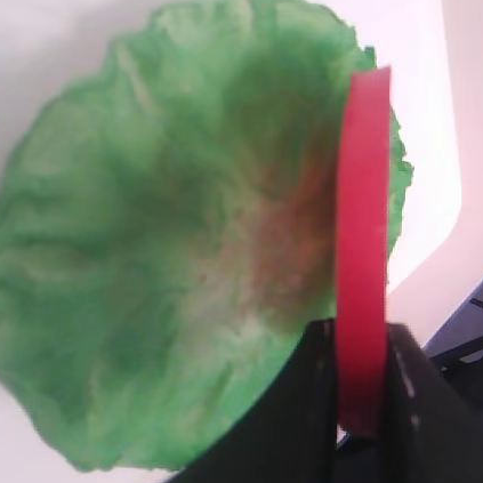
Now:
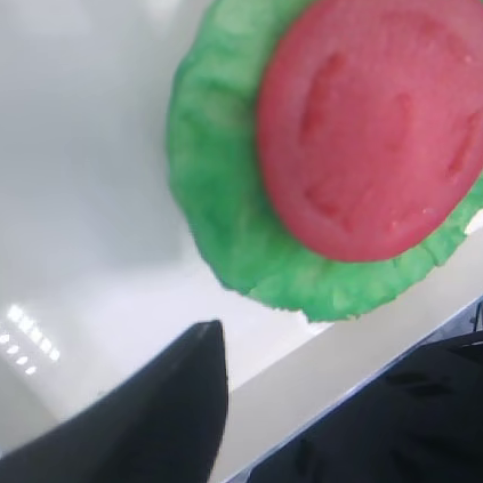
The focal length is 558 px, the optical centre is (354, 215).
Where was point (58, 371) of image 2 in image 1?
out of view
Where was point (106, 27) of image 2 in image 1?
out of view
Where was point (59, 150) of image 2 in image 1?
out of view
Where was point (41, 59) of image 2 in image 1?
out of view
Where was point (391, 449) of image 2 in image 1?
out of view
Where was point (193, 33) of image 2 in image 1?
out of view
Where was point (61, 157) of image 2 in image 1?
out of view
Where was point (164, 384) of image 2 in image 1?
on the gripper
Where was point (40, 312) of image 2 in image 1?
out of view
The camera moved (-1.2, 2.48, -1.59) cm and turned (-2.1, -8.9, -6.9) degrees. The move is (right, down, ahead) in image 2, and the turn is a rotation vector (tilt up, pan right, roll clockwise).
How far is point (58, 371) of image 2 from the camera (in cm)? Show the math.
Match in image 1: out of view, so can't triangulate
Depth by eye ≈ 15.8 cm
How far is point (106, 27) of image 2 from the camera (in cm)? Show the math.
Match in image 1: out of view, so can't triangulate
Depth by eye ≈ 12.9 cm
